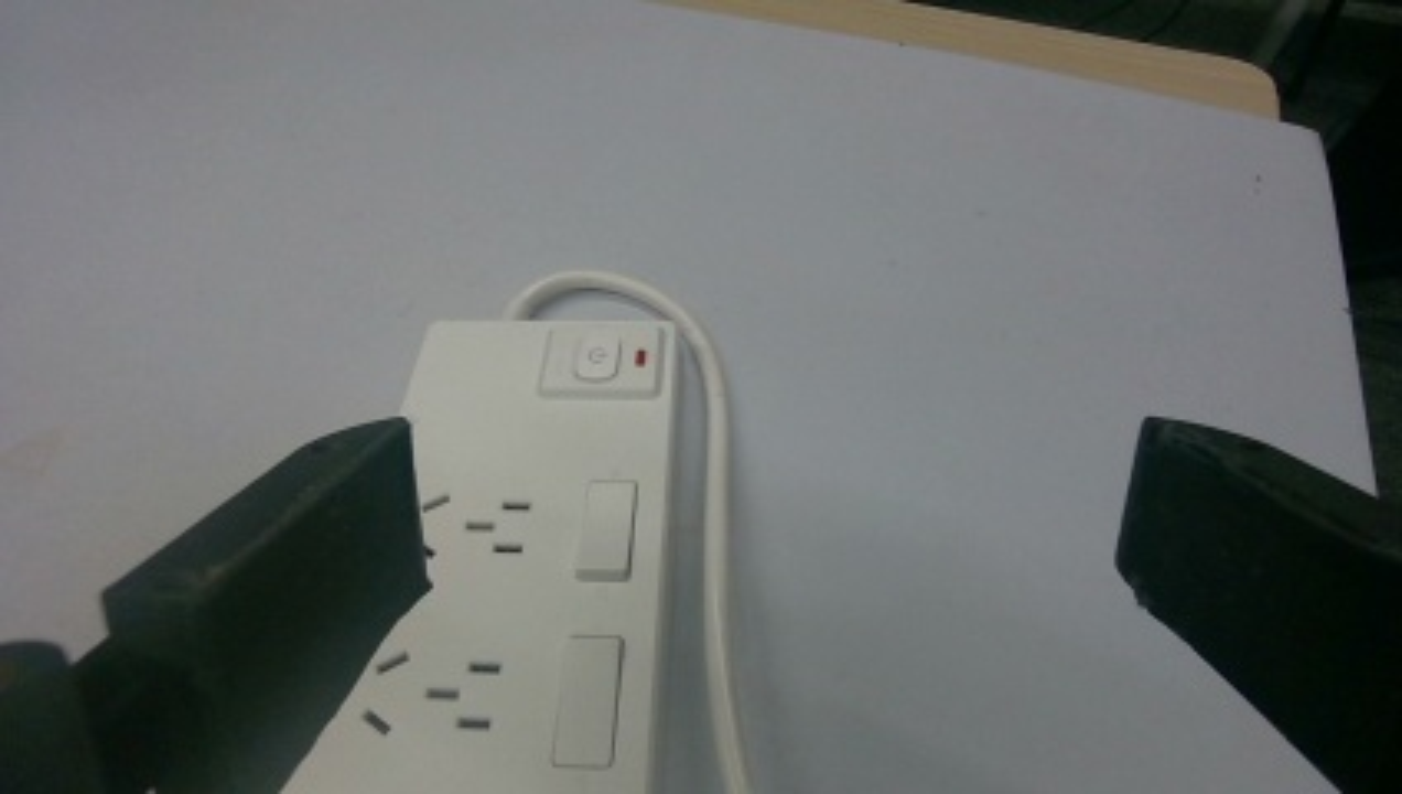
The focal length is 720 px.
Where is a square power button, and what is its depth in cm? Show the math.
Location: (600, 355)
Edge pixels: (547, 360), (662, 360)
Size in the image = 662 − 547 = 115 px
Physical size ≈ 3.7 cm
Distance from the camera = focal length × physical size ÷ size in the image = 720 × 3.7 ÷ 115 = 23.2 cm
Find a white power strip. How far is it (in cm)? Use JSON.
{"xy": [504, 699], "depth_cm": 17.2}
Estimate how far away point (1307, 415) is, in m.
0.245
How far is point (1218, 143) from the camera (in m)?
0.334
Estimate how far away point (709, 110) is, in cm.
35.6
